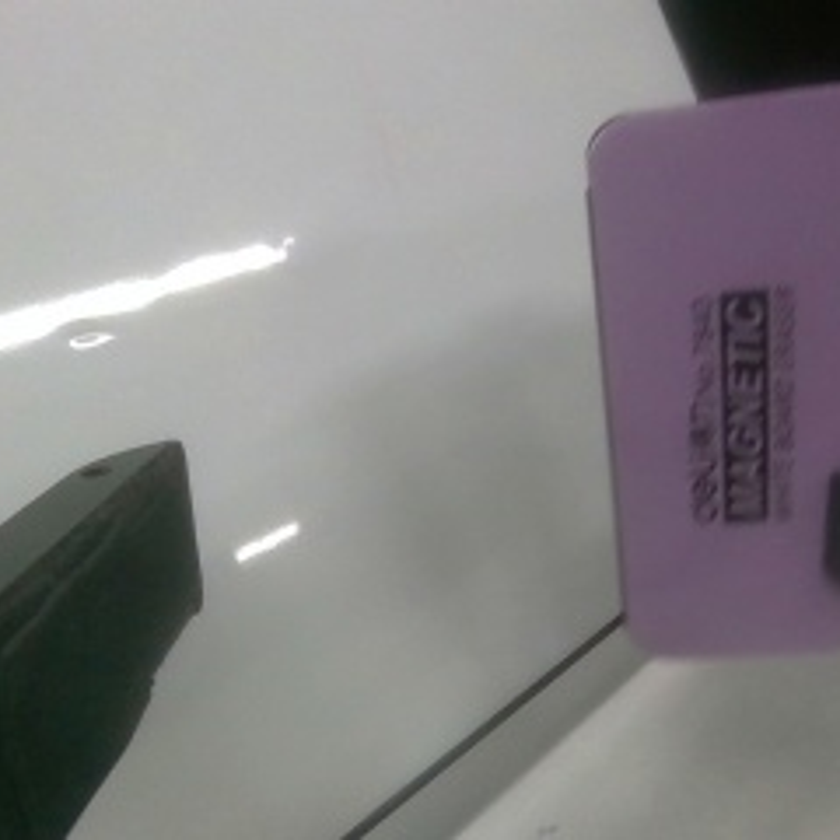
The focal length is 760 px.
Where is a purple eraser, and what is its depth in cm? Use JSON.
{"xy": [740, 183], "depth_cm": 12.7}
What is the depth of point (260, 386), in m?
0.178
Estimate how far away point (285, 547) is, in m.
0.173
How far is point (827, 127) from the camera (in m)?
0.125
